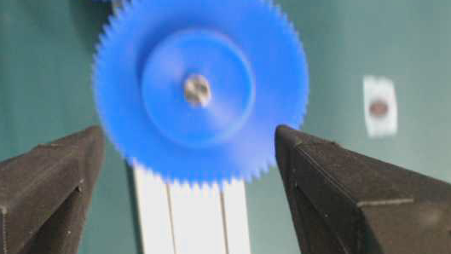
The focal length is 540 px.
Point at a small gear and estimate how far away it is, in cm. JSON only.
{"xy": [200, 79], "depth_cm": 24.6}
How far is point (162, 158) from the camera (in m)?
0.27
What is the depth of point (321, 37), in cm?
32.0
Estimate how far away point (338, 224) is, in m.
0.11
